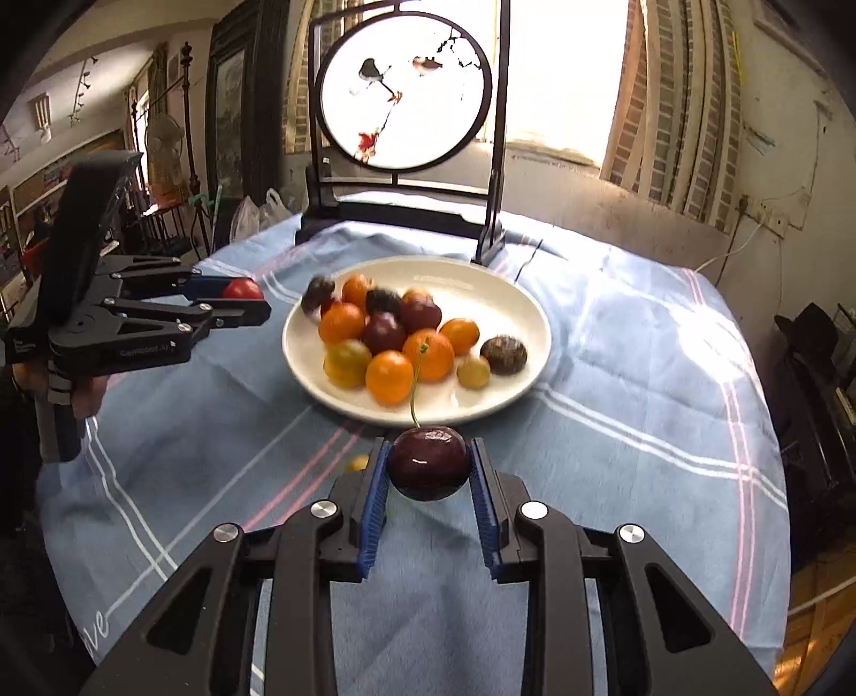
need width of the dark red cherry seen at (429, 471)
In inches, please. ~1.1 inches
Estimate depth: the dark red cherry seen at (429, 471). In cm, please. ~10.4 centimetres
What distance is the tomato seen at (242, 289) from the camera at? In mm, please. ~191 millimetres
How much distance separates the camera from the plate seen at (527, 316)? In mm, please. ~330 millimetres
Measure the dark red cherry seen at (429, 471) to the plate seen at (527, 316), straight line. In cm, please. ~26.2 centimetres
